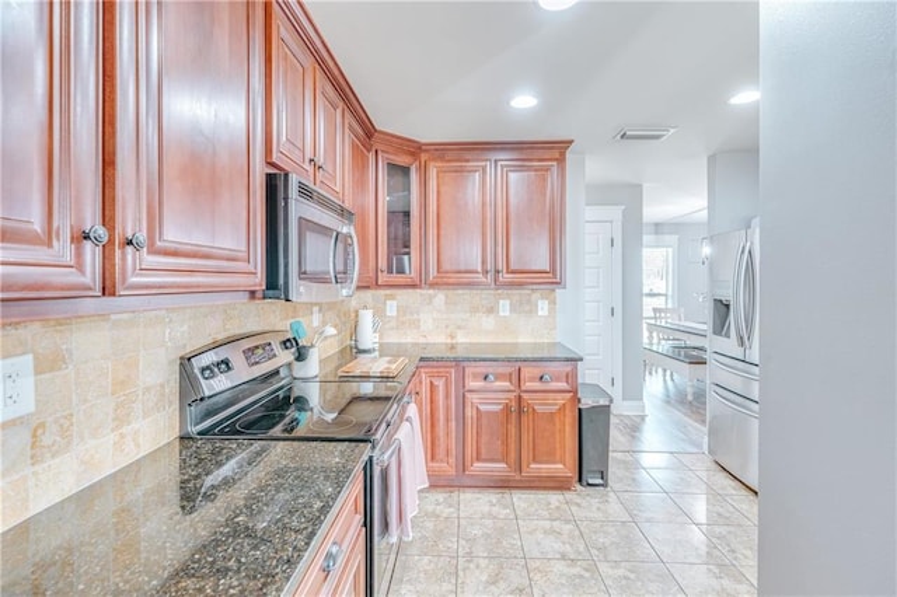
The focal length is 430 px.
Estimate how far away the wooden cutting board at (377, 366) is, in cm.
229.3
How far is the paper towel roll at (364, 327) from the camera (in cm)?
296.7
